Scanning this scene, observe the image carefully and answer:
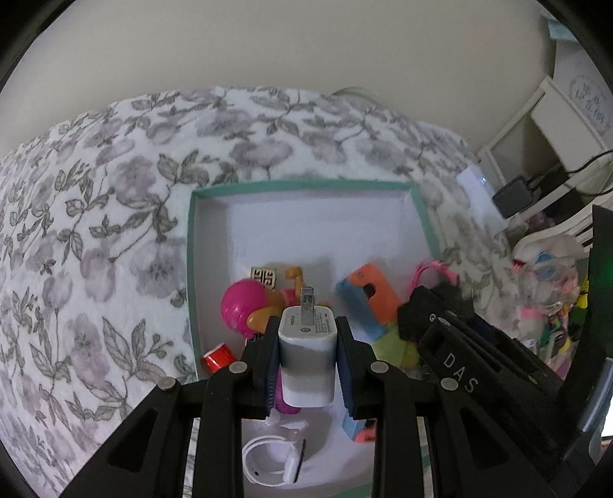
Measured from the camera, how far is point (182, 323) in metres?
0.178

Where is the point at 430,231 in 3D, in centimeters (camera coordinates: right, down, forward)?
(13.2, -3.4, 22.4)

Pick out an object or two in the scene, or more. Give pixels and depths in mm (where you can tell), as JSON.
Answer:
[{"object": "white charger", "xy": [307, 356], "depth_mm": 100}, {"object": "floral bed", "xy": [96, 230]}, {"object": "teal-rimmed box", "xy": [190, 268], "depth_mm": 169}, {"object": "pink doll", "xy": [245, 307], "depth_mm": 141}]

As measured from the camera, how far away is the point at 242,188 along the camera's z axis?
200 mm

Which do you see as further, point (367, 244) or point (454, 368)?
point (367, 244)

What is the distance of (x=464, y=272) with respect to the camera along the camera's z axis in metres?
0.253

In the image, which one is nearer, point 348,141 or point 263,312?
point 263,312

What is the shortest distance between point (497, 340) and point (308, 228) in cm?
19.1

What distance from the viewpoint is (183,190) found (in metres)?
0.214

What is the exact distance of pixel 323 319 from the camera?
0.365 feet

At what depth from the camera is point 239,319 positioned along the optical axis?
0.140m

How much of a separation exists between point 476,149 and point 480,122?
0.297 ft

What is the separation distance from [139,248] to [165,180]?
0.081m

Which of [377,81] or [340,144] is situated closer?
[340,144]

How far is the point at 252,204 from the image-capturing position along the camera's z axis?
8.68 inches

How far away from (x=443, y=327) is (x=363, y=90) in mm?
413

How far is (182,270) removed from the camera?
191mm

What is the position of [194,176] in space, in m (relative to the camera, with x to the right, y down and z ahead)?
(-0.120, -0.094, 0.221)
